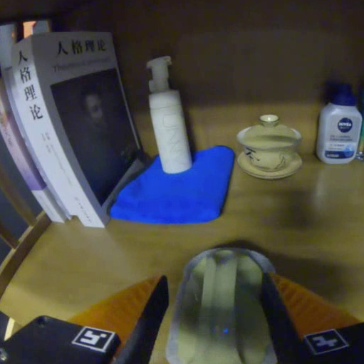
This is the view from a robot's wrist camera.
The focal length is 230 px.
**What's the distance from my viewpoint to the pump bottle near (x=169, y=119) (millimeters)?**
291 mm

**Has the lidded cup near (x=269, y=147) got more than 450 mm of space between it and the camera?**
no

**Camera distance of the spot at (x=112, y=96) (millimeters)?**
291 mm

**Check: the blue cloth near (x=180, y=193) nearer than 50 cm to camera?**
yes

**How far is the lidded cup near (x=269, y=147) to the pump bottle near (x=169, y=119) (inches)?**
5.3 in

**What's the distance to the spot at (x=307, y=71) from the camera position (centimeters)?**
24.1 cm

